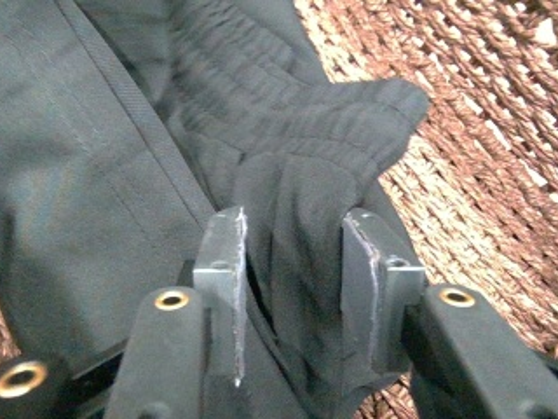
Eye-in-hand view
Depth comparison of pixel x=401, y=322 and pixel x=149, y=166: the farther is pixel x=149, y=166.
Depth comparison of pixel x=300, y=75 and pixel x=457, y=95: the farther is pixel x=457, y=95.
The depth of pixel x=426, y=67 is 23 cm.
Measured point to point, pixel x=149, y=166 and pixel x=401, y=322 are 8 cm apart.
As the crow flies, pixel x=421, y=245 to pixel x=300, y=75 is 11 cm.
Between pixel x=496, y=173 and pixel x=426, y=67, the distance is 8 cm.
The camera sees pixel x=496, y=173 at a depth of 22 cm.
